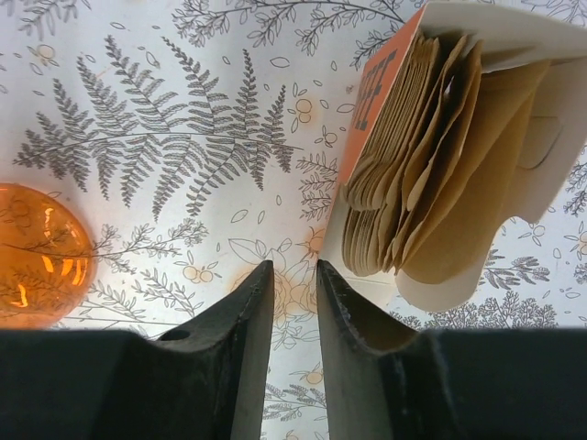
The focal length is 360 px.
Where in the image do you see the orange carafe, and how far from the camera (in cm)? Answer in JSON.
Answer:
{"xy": [33, 247], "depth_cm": 21.8}

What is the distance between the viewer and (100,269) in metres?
0.225

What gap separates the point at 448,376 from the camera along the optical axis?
31mm

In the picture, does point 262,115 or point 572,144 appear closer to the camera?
point 572,144

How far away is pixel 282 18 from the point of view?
193 mm

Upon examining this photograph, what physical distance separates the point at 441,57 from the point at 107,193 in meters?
0.190

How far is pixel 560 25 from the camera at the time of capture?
3.55 inches

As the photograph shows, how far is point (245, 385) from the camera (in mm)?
78

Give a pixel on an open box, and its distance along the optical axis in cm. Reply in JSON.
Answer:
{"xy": [551, 119], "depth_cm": 10.7}

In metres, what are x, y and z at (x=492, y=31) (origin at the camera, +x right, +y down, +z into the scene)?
(0.055, -0.054, 0.100)

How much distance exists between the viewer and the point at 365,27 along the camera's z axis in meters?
0.198

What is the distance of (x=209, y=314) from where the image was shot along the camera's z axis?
0.295 feet

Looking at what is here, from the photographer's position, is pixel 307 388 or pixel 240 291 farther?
pixel 307 388

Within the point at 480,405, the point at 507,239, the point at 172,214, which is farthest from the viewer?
the point at 507,239

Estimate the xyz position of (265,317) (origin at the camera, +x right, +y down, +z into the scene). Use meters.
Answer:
(-0.010, 0.031, 0.119)

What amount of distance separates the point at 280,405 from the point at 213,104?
0.217 metres

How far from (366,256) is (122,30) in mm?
172

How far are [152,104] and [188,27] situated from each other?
0.046 m

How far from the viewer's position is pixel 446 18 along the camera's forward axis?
0.318 feet

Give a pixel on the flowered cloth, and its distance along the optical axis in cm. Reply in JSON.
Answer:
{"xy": [165, 119], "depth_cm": 20.3}
